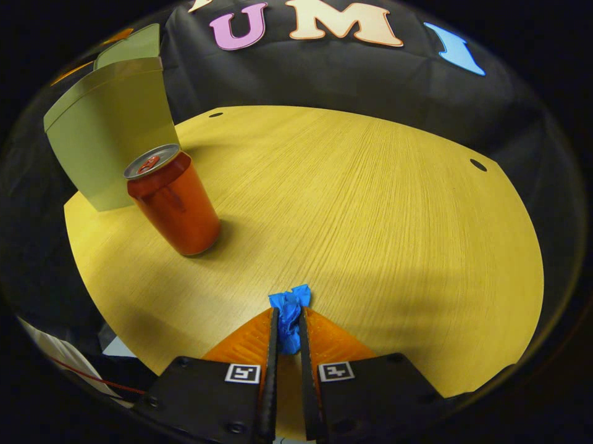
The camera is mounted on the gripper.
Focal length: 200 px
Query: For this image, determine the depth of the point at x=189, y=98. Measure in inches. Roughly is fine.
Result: 25 inches
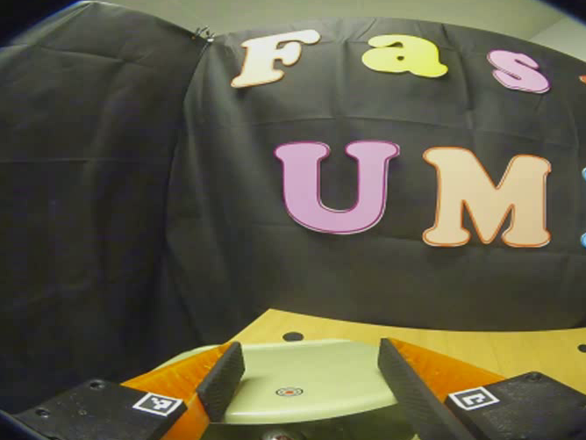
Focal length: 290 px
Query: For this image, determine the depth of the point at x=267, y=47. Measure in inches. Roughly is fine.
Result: 30 inches
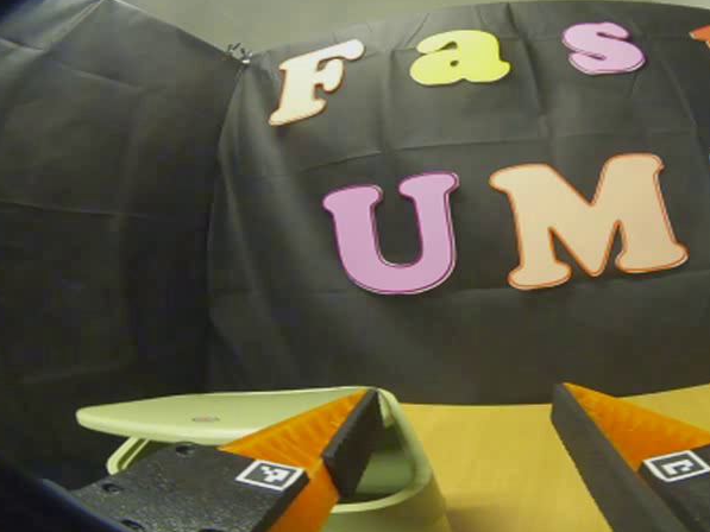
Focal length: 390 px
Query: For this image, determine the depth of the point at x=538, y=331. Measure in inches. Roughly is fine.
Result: 26 inches
